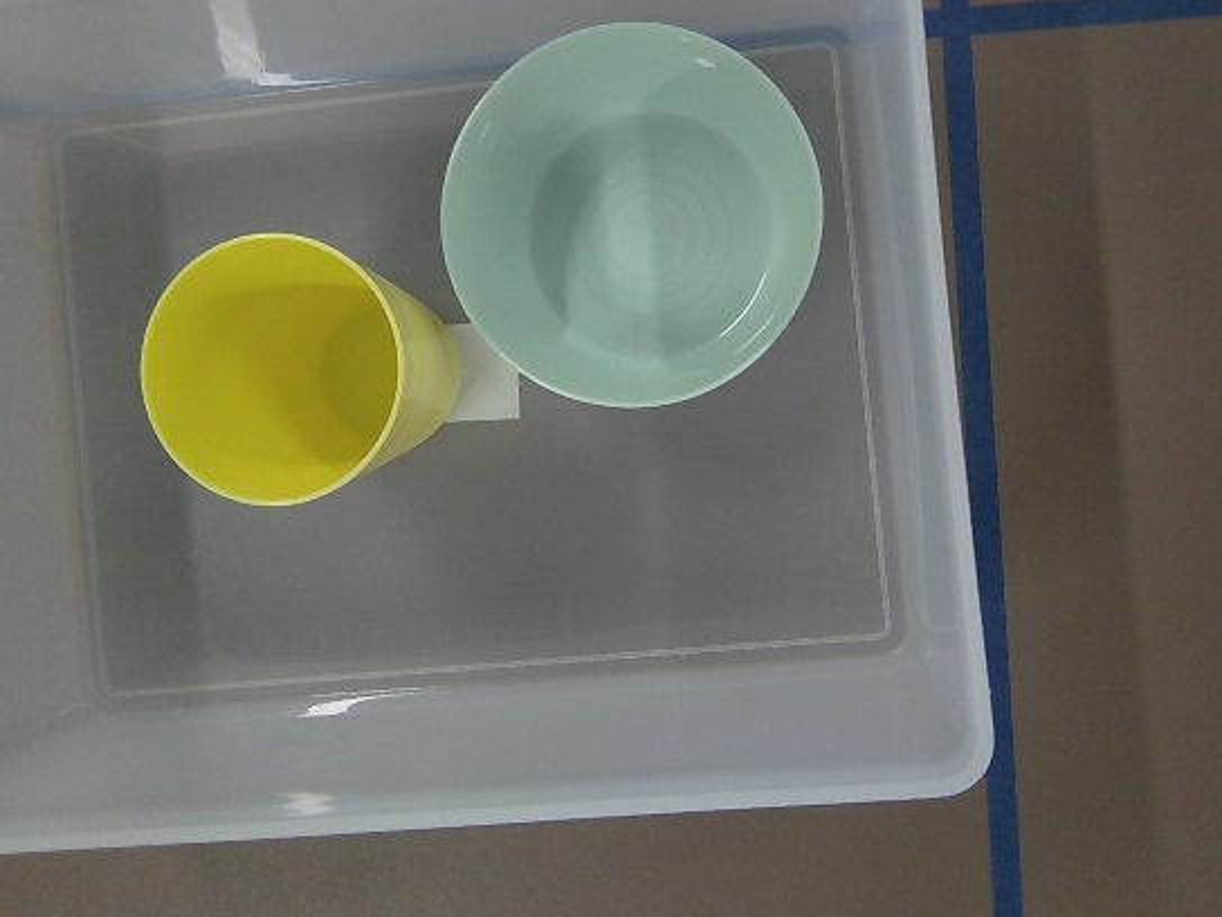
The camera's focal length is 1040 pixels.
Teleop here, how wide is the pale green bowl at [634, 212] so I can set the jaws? Roughly 12.0 centimeters.
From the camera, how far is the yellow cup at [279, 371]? 35.1 centimeters or so.
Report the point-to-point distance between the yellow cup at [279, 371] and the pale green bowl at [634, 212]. My estimate is 13.1 centimeters.
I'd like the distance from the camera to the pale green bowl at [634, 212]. I'd estimate 36.6 centimeters.
